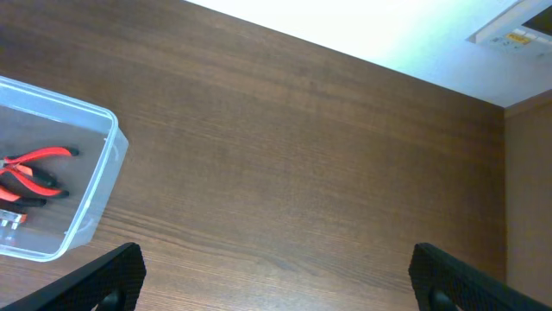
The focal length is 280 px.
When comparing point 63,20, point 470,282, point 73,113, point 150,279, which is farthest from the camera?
point 63,20

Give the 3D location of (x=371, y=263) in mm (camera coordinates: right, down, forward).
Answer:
(168, 187, 478)

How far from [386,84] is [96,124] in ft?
1.740

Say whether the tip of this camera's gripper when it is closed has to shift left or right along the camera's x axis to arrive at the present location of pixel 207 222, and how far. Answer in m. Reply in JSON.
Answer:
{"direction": "left", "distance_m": 0.103}

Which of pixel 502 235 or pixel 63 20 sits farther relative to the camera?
pixel 502 235

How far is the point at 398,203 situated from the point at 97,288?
0.526 m

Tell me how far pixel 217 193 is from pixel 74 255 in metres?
0.215

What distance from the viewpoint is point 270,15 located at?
1.704 ft

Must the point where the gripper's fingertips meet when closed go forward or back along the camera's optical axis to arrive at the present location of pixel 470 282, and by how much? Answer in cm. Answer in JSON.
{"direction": "back", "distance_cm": 2.8}

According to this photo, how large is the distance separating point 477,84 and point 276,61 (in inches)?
16.64

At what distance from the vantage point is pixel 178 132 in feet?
1.516

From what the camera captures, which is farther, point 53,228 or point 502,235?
point 502,235

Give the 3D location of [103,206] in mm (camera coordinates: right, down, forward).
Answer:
(-246, 74, 403)

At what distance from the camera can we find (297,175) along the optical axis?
0.487 m

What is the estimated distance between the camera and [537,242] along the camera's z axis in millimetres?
504

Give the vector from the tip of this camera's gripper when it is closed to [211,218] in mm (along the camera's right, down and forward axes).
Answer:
(-97, 66, 345)

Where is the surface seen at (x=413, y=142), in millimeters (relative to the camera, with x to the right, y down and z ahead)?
(279, -25, 556)

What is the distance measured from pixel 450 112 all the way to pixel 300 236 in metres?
0.424

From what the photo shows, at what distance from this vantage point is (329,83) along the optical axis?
1.792 feet

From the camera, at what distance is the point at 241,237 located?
0.443 metres

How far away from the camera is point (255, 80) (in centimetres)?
51.4

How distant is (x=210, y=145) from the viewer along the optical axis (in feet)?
1.534

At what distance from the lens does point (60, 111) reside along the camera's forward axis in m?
0.382

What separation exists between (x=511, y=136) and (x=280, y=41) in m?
0.537

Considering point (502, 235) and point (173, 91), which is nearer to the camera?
point (173, 91)

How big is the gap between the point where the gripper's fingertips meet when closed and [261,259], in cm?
37.1

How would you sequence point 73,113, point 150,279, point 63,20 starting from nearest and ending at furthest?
point 73,113, point 150,279, point 63,20
